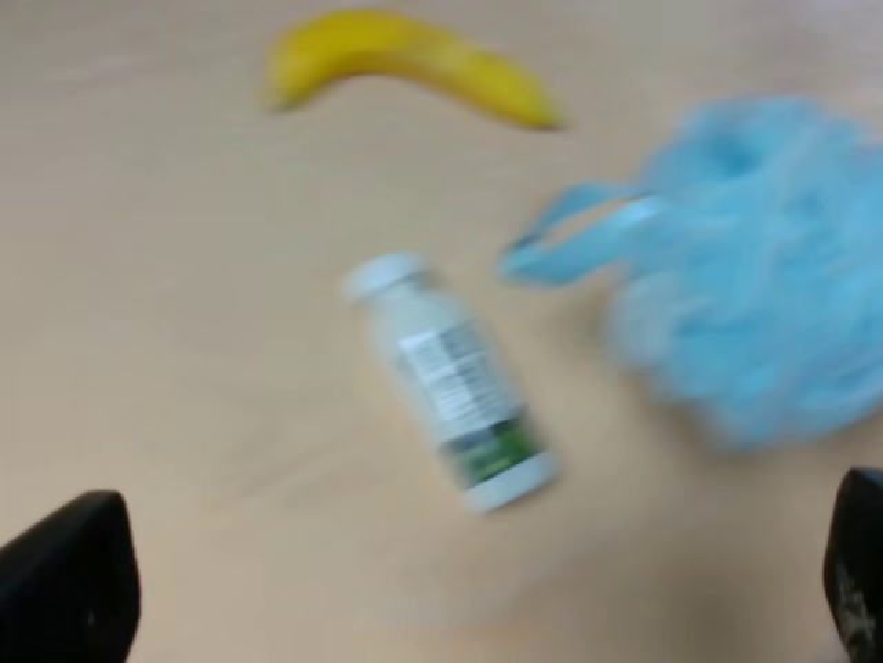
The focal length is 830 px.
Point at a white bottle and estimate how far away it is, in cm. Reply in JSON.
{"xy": [455, 391], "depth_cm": 42.8}
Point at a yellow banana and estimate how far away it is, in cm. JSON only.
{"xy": [413, 62], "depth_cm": 52.4}
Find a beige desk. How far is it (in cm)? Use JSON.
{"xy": [180, 347], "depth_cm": 43.9}
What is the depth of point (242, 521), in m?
0.424
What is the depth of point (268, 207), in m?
0.479
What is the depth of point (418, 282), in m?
0.469
